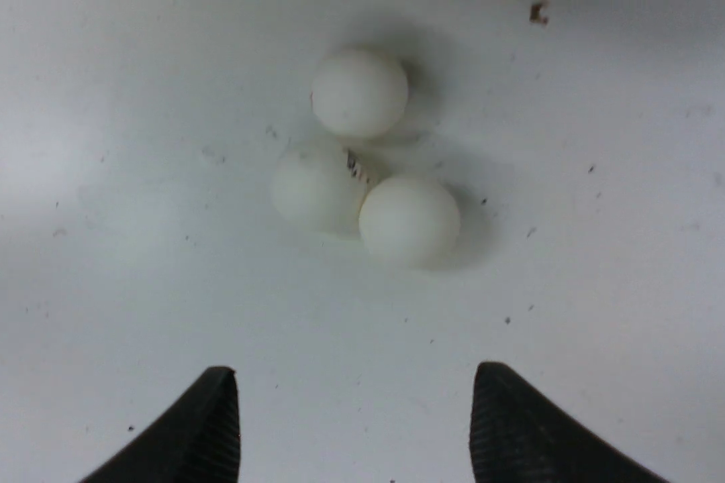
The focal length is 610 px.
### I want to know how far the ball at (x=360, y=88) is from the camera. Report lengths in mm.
233

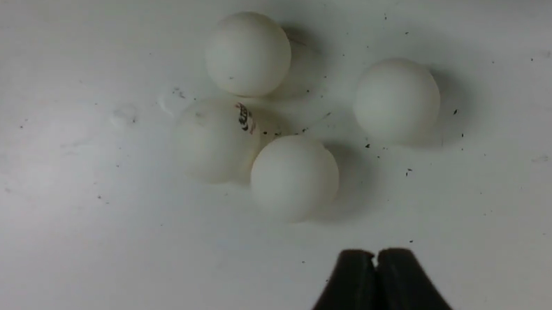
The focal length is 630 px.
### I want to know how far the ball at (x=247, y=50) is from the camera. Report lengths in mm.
282

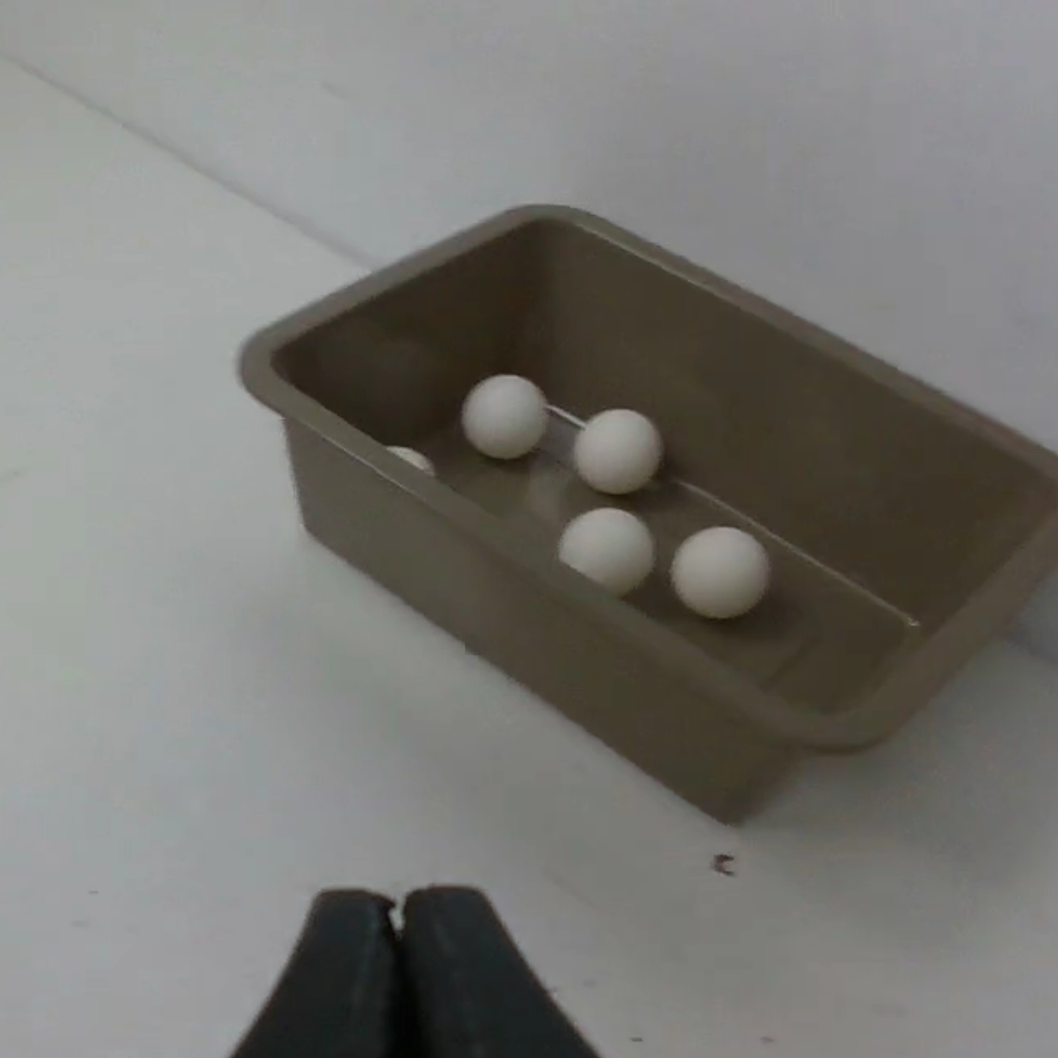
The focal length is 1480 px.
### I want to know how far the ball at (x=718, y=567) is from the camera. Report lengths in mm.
632

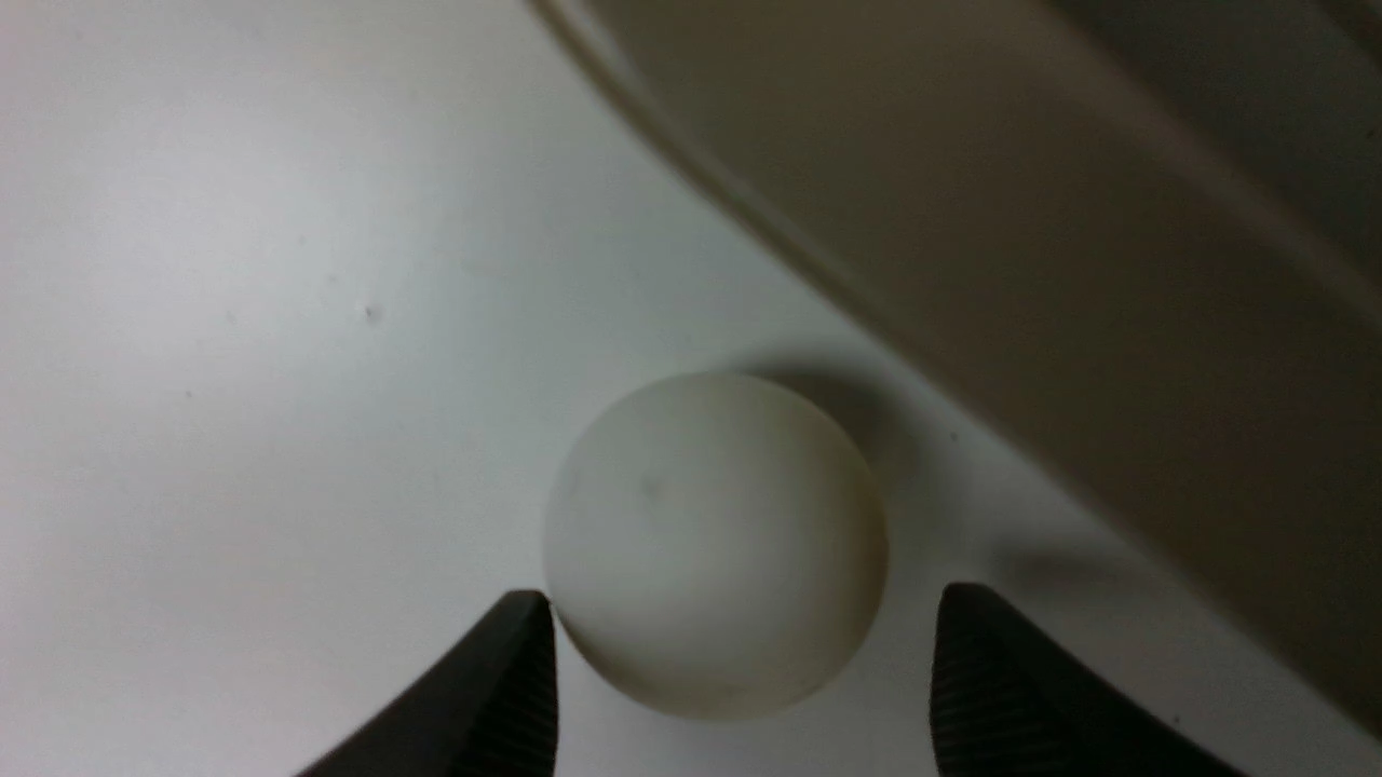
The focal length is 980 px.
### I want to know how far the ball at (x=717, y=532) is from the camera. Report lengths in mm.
102

